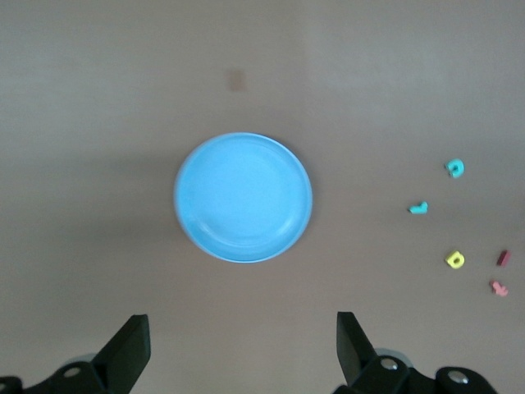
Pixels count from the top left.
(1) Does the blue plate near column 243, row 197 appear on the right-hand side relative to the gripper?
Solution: no
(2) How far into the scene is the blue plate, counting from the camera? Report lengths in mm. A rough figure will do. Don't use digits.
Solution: four hundred eighty-nine millimetres
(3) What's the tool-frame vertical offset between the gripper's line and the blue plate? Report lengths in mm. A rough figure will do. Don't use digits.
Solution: up by thirty-eight millimetres
